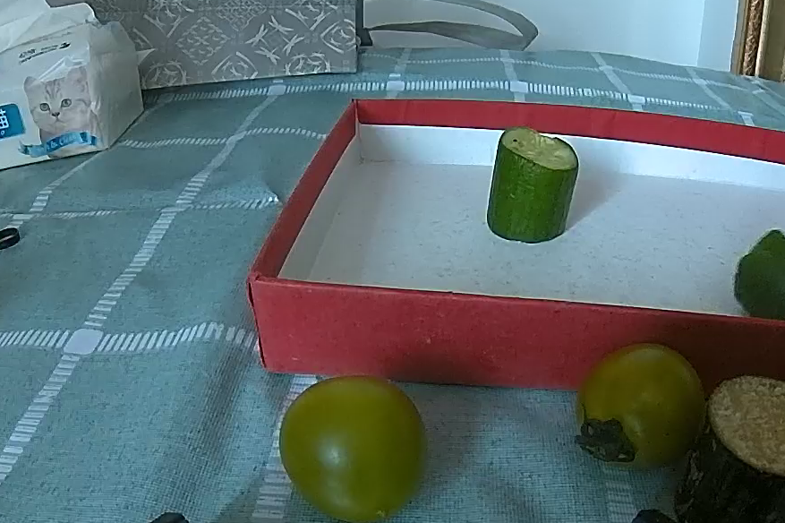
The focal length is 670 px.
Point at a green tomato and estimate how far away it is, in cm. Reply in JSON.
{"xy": [352, 447], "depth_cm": 14.8}
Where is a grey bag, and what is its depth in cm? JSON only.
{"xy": [203, 0], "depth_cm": 44.5}
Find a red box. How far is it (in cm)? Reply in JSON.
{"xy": [598, 345], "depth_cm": 18.4}
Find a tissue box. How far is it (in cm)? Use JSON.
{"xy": [31, 107], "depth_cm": 35.2}
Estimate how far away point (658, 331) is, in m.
0.178
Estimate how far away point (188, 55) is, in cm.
45.6
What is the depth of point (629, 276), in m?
0.254
